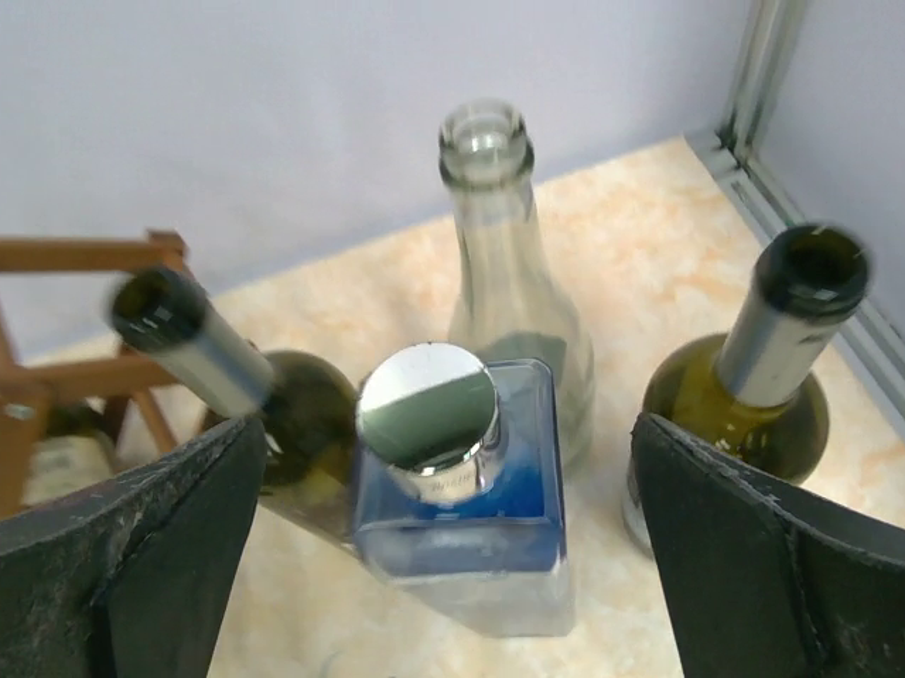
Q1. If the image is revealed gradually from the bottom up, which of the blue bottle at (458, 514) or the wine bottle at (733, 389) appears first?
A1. the blue bottle

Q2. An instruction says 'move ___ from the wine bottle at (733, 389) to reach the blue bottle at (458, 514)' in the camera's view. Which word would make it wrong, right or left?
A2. right

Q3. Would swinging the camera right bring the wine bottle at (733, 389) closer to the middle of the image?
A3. yes

